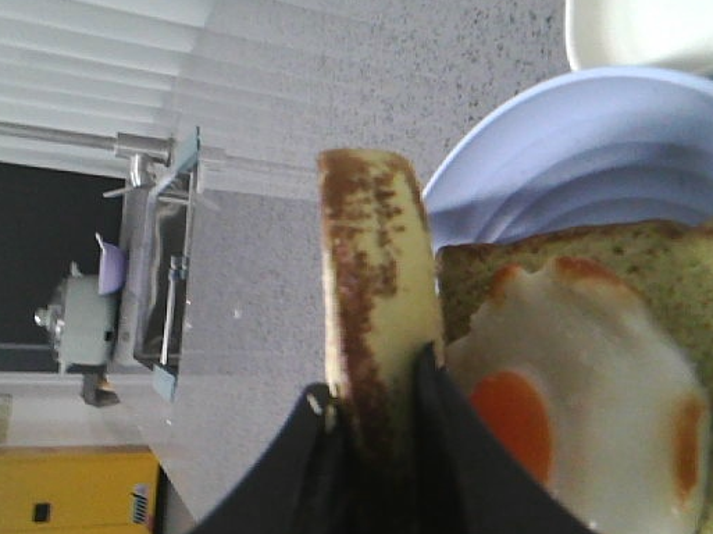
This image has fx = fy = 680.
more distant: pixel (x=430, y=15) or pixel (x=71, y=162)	Pixel (x=71, y=162)
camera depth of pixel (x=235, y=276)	0.66 m
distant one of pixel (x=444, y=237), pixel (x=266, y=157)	Pixel (x=266, y=157)
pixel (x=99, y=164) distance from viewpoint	1.75 m
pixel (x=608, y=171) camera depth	0.20 m
